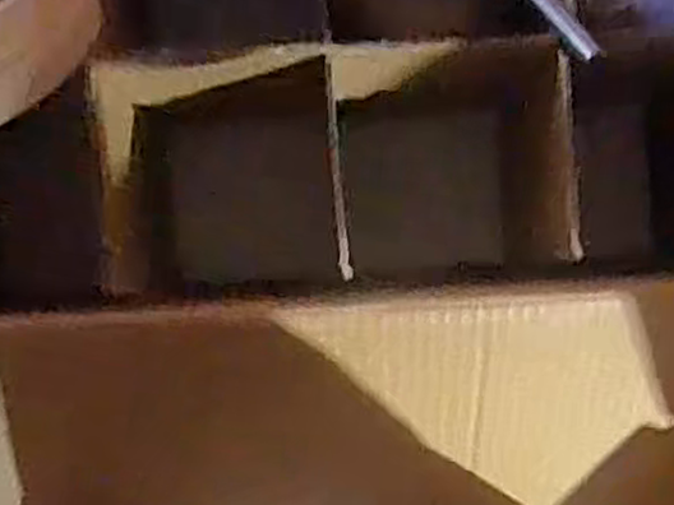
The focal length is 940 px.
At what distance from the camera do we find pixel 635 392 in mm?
503

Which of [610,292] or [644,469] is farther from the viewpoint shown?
[644,469]

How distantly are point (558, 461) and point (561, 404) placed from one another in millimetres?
54

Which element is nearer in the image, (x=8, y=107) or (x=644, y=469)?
(x=8, y=107)

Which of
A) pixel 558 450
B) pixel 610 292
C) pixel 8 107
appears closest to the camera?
pixel 8 107

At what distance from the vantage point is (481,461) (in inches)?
21.24

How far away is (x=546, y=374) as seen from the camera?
0.49m

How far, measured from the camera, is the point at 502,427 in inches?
20.45

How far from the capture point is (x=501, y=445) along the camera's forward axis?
1.745 ft

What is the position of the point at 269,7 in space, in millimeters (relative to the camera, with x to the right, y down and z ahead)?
(-43, -165, 650)

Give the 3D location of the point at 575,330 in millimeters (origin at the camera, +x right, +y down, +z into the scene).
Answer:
(121, 40, 465)

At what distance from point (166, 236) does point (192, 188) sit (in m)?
0.04

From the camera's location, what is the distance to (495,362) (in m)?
0.48

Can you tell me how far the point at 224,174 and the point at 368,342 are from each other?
0.749 ft

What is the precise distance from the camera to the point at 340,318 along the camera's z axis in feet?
1.51

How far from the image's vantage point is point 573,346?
18.63 inches

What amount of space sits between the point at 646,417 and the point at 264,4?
36.8 centimetres

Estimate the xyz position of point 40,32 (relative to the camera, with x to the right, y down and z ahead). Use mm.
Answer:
(-116, -86, 393)

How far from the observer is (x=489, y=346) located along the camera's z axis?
0.47 metres

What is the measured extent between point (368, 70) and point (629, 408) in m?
0.25

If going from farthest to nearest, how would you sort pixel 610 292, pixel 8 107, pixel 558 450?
pixel 558 450
pixel 610 292
pixel 8 107

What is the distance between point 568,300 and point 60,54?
25.5cm
